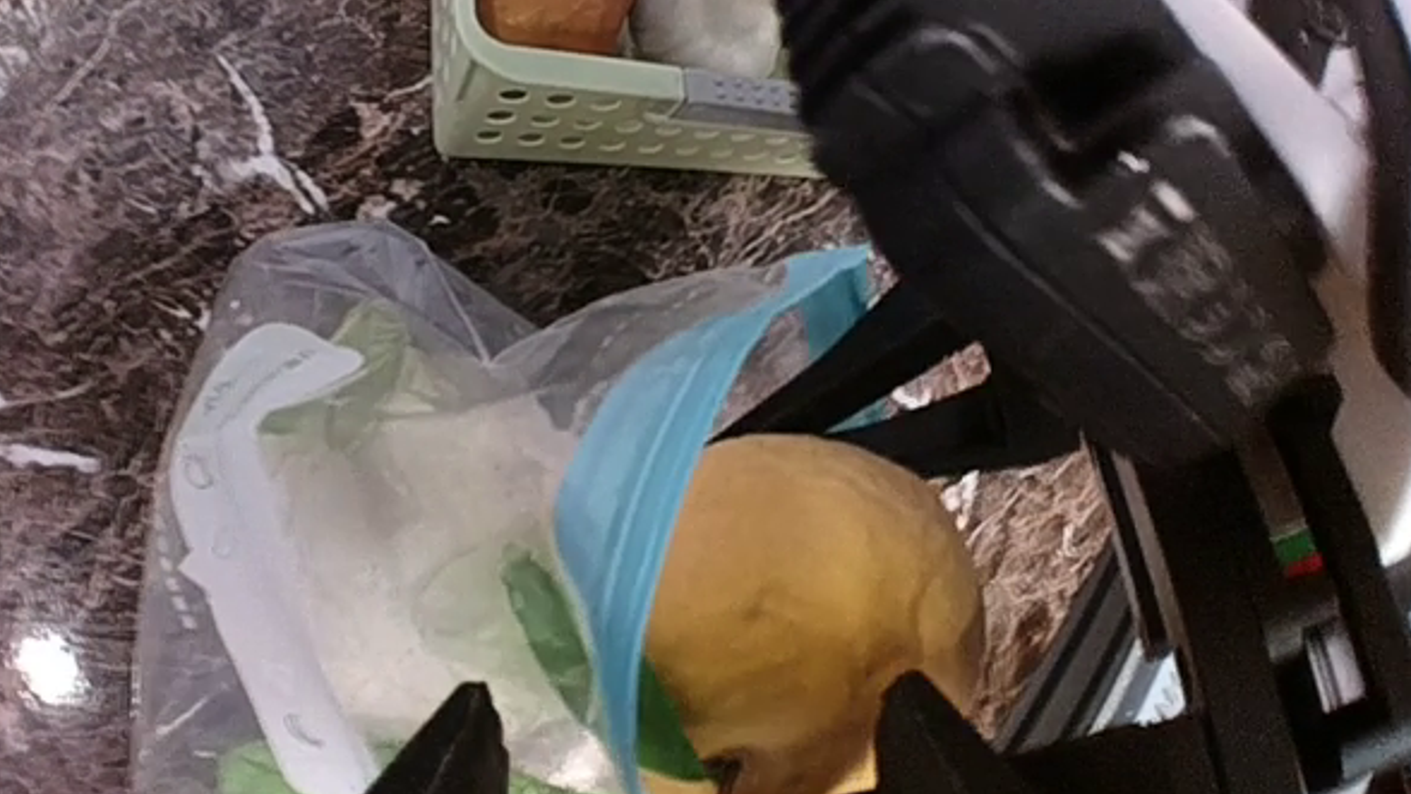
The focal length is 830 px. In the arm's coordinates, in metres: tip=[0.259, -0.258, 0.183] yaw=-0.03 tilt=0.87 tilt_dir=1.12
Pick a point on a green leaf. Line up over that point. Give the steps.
Green leaf: pixel (663, 752)
Going straight down, the gripper lands at: (643, 701)
Offset right in the image ≈ 0.006 m
Offset up in the image ≈ -0.009 m
Image right, in the arm's axes = (cos(yaw), sin(yaw)) = (cos(-0.03), sin(-0.03)) = (1.000, -0.030)
Image up, in the arm's axes = (-sin(yaw), cos(yaw)) = (0.030, 1.000)
Move = offset right × image right + offset up × image up = 0.006 × (1.000, -0.030) + (-0.009) × (0.030, 1.000) = (0.006, -0.009) m
Goal = tip + move = (0.259, -0.258) + (0.006, -0.009) = (0.265, -0.267) m
Length of the move = √(0.006² + (-0.009)²) = 0.011 m
Lined up before the move (within 0.02 m)? 0.011 < 0.02, so yes
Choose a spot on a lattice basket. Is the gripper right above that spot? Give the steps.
Lattice basket: pixel (531, 128)
Going straight down, the gripper lands at: (643, 701)
Offset right in the image ≈ 0.009 m (as if seen from straight overhead; perspective puts the point's pixel left of the landing spot)
Offset up in the image ≈ 0.156 m
Image right, in the arm's axes = (cos(yaw), sin(yaw)) = (cos(-0.03), sin(-0.03)) = (1.000, -0.030)
Image up, in the arm's axes = (-sin(yaw), cos(yaw)) = (0.030, 1.000)
Move = offset right × image right + offset up × image up = 0.009 × (1.000, -0.030) + 0.156 × (0.030, 1.000) = (0.014, 0.156) m
Goal = tip + move = (0.259, -0.258) + (0.014, 0.156) = (0.273, -0.102) m
Length of the move = √(0.014² + 0.156²) = 0.157 m
Lined up (within 0.02 m)? 0.157 ≥ 0.02, so no
